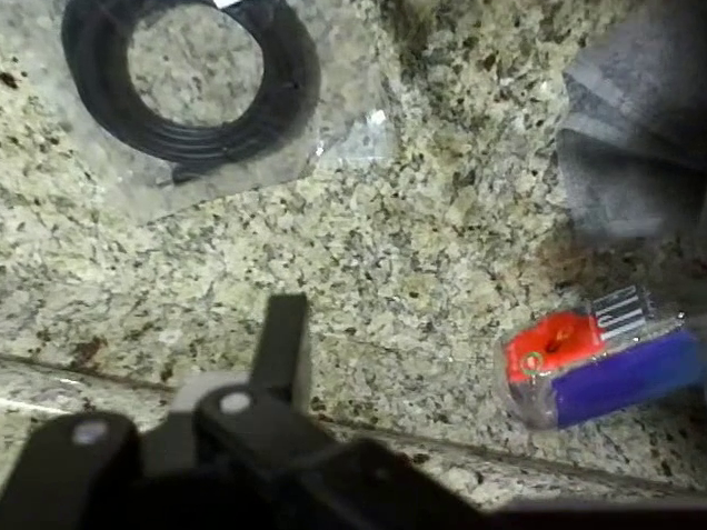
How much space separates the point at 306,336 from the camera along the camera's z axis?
147mm

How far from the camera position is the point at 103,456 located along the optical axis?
10.3 cm

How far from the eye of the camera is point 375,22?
438 mm

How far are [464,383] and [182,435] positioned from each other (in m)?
0.48

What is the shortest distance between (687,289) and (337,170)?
0.777 ft

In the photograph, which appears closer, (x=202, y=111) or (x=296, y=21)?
(x=296, y=21)

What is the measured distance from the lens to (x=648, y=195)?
1.525ft

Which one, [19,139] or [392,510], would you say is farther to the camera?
[19,139]

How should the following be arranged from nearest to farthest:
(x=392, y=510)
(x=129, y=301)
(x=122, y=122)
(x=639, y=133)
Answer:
(x=392, y=510)
(x=639, y=133)
(x=122, y=122)
(x=129, y=301)

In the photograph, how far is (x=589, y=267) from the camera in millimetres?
529

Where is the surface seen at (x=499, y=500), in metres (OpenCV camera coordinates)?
(0.093, 0.150, 0.517)

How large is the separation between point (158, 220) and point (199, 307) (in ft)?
0.26

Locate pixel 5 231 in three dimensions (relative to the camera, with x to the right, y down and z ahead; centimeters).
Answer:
(-23.6, -2.3, 56.1)

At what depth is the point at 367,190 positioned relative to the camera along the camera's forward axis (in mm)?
509

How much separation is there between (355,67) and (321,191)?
0.09 meters

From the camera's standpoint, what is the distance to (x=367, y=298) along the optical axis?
1.858ft

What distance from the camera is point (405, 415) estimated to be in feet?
1.82
